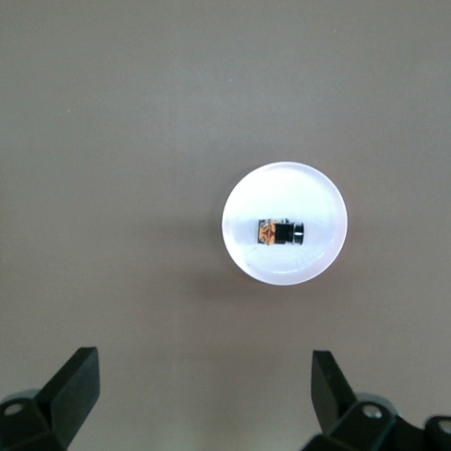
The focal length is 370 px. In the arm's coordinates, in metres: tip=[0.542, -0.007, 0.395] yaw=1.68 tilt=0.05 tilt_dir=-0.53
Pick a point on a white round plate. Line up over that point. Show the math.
White round plate: at (293, 192)
Going straight down, the gripper lands at: (229, 227)
Error right in the image ≈ 0.096 m
Error up in the image ≈ 0.051 m
Image right, in the arm's axes = (cos(yaw), sin(yaw)) = (cos(1.68), sin(1.68)) = (-0.109, 0.994)
Image up, in the arm's axes = (-sin(yaw), cos(yaw)) = (-0.994, -0.109)
Move = error right · image right + error up · image up = 0.096 · (-0.109, 0.994) + 0.051 · (-0.994, -0.109) = (-0.061, 0.090) m
New position = tip + move = (0.542, -0.007) + (-0.061, 0.090) = (0.481, 0.083) m
Length of the move = √((-0.061)² + 0.090²) = 0.109 m
Already lined up (within 0.02 m)? 0.109 ≥ 0.02, so no
